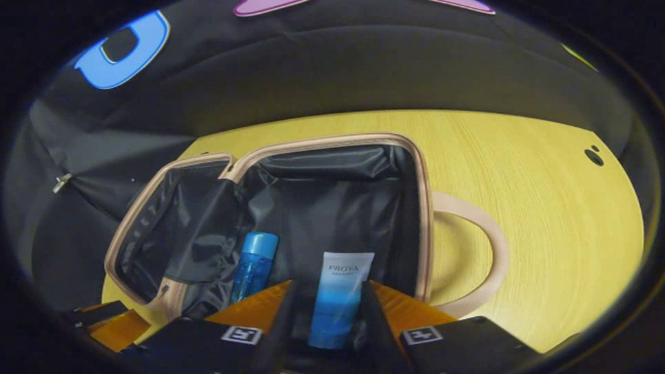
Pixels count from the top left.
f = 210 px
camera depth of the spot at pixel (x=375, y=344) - 2.3 inches.
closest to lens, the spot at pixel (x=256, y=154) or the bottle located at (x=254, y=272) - The bottle located at (x=254, y=272).
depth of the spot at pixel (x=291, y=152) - 10.3 inches.
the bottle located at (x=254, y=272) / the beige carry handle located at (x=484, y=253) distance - 9.6 inches.
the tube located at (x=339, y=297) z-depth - 6.1 inches.
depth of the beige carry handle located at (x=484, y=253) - 6.3 inches.
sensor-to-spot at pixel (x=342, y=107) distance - 15.9 inches.
